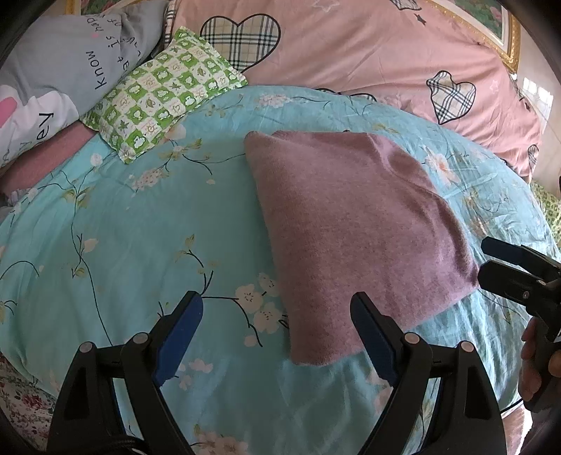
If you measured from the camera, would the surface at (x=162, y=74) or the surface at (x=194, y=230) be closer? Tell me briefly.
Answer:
Going with the surface at (x=194, y=230).
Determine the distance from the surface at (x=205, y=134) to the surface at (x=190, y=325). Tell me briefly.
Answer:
363 millimetres or so.
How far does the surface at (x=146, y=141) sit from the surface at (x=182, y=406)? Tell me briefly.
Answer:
It's about 428 millimetres.
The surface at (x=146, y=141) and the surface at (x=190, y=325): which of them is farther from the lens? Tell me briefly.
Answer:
The surface at (x=146, y=141) sits farther back.
